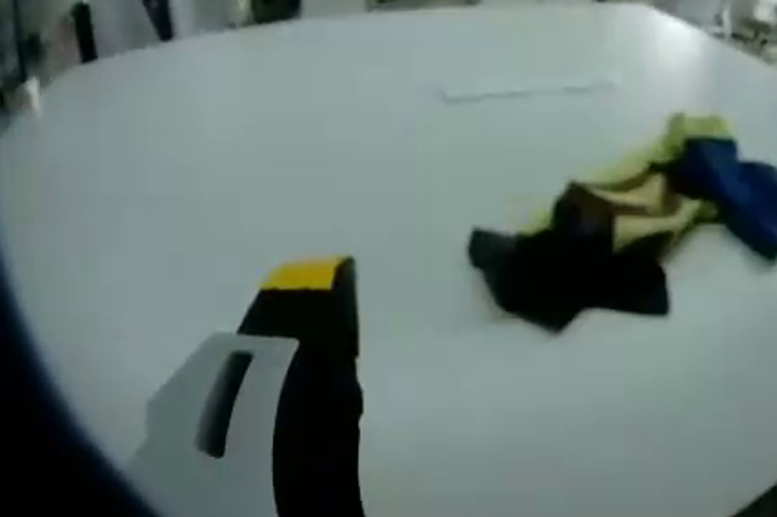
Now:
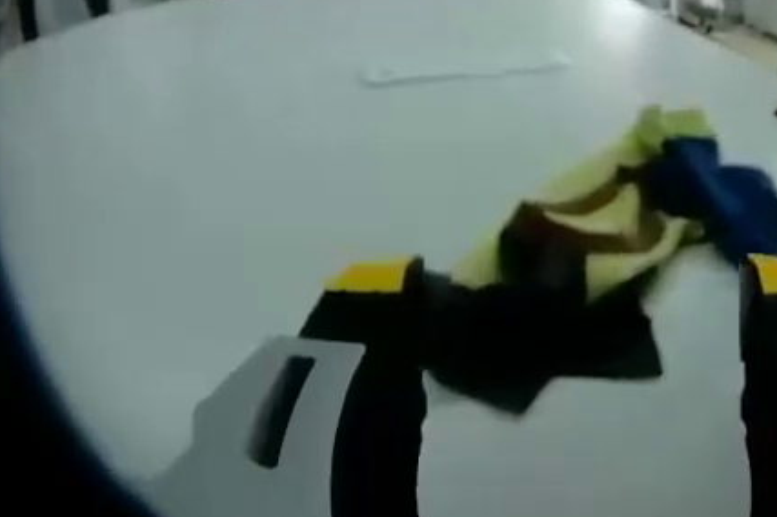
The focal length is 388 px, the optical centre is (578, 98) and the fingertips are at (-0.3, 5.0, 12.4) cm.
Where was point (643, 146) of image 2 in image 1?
[670, 146]
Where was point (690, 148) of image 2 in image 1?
[709, 147]
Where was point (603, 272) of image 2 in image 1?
[627, 227]
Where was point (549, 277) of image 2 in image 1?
[584, 227]
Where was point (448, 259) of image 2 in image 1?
[513, 224]
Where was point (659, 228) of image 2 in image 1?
[677, 205]
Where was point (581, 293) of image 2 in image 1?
[609, 242]
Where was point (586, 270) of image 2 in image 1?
[614, 225]
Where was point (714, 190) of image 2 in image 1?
[729, 181]
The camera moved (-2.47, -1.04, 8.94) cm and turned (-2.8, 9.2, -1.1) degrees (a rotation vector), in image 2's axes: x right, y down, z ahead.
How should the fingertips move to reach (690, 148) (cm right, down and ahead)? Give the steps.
Same point in image 1: (709, 147)
Lens distortion: small
Corrected for the turn = (709, 147) rotated by (2.8, -9.2, 1.1) degrees = (641, 128)
Parallax in x = 641 - 690 = -49 px
Pixels from centre = 641 - 578 = 63 px
Depth = (focal length * move right - pixels from centre * move ahead) / parallax = (388 * (-2.47) - 63 * 8.94) / (-49) = (-958.36 - 563.22) / (-49) = -1521.58 / (-49) = 31.1 cm
Right of the camera ~ 9.3 cm
Down from the camera ~ 4.1 cm
From the fingertips = (right, down, depth) - fingertips = (9.3, 4.1, 31.1) - (-0.3, 5.0, 12.4) = (9.6, -0.9, 18.7) cm
Between the fingers? no
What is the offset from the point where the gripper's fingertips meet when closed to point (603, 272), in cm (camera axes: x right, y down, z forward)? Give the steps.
Same point in image 1: (627, 227)
Lens distortion: small
Corrected for the turn = (627, 227) rotated by (2.8, -9.2, 1.1) degrees = (562, 206)
Parallax in y = 206 - 272 = -66 px
Pixels from centre = 206 - 98 = 108 px
Depth = (focal length * move down - pixels from centre * move ahead) / parallax = (388 * (-1.04) - 108 * 8.94) / (-66) = (-403.52 - 965.52) / (-66) = -1369.04 / (-66) = 20.7 cm
Right of the camera ~ 1.4 cm
Down from the camera ~ 10.1 cm
From the fingertips = (right, down, depth) - fingertips = (1.4, 10.1, 20.7) - (-0.3, 5.0, 12.4) = (1.7, 5.1, 8.3) cm
Between the fingers? no
